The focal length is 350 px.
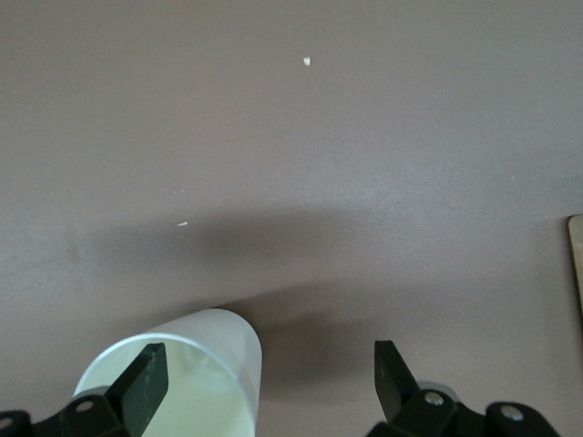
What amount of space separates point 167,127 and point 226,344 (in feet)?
0.46

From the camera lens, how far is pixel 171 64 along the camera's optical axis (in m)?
0.23

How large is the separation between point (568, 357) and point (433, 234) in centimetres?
10.9

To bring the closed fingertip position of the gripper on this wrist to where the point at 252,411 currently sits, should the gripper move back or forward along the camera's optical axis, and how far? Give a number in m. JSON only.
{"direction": "back", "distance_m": 0.018}

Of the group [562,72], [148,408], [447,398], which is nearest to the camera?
[447,398]

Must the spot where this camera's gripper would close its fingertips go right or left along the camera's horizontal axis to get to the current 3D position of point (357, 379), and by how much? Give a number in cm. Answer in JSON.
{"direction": "right", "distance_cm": 5.0}

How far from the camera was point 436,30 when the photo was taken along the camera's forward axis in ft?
0.70

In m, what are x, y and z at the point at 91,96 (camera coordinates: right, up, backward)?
(-0.132, 0.081, -0.228)

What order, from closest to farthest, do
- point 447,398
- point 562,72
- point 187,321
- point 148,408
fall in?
point 447,398 < point 148,408 < point 187,321 < point 562,72

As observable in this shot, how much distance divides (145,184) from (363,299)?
0.16 m

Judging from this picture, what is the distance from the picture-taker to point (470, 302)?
21.4cm

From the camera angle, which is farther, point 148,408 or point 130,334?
point 130,334

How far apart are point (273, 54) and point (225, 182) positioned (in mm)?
86

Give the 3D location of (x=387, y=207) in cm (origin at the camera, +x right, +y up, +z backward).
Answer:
(5.8, 0.8, -21.6)

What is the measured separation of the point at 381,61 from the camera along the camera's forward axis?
0.22 metres

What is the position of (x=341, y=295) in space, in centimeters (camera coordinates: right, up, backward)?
(2.9, -4.7, -21.9)

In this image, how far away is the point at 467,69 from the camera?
8.36 inches

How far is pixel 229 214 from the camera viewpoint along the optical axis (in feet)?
0.73

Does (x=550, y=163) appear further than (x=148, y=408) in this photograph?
Yes

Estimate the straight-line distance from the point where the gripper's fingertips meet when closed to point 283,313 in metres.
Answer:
0.06

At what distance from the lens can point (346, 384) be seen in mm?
219

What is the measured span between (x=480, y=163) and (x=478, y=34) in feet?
0.26

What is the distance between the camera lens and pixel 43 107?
0.23m

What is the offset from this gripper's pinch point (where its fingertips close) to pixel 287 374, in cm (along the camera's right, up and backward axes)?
(0.7, -3.8, -5.7)

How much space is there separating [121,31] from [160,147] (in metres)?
0.08

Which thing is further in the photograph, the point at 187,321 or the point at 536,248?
the point at 536,248

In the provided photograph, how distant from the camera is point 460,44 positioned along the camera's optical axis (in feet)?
0.70
